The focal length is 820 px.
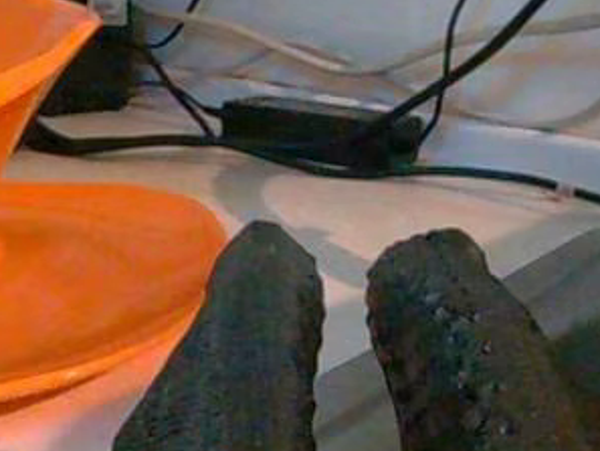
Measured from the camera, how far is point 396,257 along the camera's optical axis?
95 millimetres

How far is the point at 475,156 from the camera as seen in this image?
0.506 metres

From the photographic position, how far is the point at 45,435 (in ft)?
0.672

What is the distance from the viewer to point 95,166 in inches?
18.60

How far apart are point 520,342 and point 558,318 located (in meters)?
0.255

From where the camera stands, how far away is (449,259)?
0.296 ft

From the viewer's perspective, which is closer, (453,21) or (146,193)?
(146,193)

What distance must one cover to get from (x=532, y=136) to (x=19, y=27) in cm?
31.3

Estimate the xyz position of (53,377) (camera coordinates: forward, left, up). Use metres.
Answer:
(0.202, 0.062, -0.038)

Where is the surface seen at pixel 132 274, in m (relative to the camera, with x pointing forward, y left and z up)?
(0.281, 0.059, -0.017)

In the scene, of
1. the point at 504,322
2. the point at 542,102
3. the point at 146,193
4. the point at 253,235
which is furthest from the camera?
the point at 542,102

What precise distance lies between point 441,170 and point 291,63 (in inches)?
6.34

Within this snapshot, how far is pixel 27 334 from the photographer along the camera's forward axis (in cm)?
23.8

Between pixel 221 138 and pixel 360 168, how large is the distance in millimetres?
102

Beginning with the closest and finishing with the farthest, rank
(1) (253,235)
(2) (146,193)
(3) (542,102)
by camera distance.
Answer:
1. (1) (253,235)
2. (2) (146,193)
3. (3) (542,102)

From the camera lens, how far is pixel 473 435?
6.6cm

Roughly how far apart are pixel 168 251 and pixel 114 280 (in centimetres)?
2.8

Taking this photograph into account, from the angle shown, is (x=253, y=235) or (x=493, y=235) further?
(x=493, y=235)

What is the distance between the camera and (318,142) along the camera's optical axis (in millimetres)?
516

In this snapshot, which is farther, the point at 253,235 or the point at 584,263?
the point at 584,263

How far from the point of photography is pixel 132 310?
255mm

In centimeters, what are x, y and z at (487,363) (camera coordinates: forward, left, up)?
(7.1, -1.6, -1.2)

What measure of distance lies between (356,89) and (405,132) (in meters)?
0.063
